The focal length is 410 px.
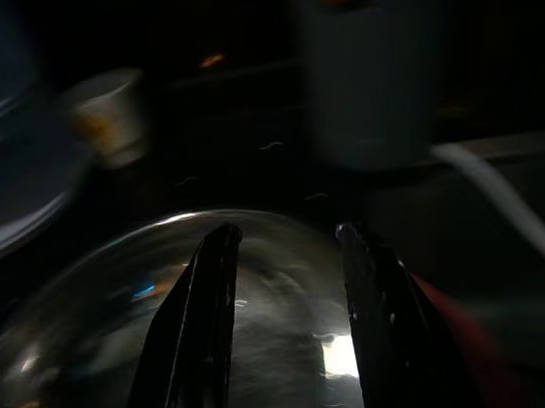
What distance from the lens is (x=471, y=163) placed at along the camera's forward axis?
36.3cm

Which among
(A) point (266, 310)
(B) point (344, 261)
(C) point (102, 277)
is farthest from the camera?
(C) point (102, 277)

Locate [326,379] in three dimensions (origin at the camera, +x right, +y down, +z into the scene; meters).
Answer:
(0.023, 0.073, 0.171)

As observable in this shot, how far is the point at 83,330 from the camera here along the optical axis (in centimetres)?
21.7

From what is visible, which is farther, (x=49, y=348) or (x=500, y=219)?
(x=500, y=219)

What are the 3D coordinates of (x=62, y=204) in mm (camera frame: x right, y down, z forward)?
(-210, 1, 404)

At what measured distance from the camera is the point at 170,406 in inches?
2.40

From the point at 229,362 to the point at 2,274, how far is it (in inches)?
14.58

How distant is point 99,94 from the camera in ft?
1.343

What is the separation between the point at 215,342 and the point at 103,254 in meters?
0.189

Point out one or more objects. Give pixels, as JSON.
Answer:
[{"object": "steel bowl", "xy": [136, 349]}]

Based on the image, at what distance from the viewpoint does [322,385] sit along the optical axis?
170 millimetres

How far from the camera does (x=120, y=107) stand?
0.406 metres

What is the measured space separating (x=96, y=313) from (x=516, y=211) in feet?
1.146

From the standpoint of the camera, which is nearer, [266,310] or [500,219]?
[266,310]

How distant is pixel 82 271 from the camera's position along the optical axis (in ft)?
0.767

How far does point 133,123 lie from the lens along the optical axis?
42.2 cm

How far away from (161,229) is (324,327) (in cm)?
11.6
